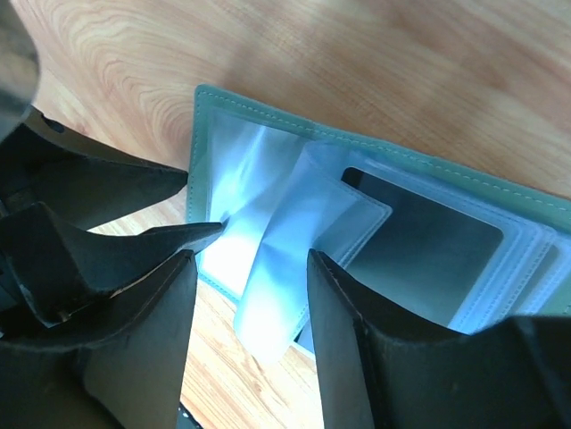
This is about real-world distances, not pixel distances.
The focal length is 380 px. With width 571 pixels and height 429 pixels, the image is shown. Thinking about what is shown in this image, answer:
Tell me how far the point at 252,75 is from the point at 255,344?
0.12 meters

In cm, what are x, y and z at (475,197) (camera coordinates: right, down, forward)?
(6.2, -0.5, 13.2)

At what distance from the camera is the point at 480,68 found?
0.404 ft

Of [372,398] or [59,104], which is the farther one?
[59,104]

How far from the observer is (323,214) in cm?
14.7

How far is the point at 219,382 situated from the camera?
233 mm

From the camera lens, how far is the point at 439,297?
141 millimetres

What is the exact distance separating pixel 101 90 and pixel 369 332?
20.6cm

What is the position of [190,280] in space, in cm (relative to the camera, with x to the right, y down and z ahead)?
(-3.4, 2.3, 13.3)

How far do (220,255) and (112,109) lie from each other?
0.343ft

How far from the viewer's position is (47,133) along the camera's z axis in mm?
112

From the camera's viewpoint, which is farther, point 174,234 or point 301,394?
point 301,394

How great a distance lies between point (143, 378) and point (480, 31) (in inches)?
5.23

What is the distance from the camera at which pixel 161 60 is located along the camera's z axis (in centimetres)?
18.2

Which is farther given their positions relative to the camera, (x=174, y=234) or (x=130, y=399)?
(x=174, y=234)

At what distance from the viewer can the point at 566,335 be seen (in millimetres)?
35

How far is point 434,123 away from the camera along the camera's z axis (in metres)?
0.13
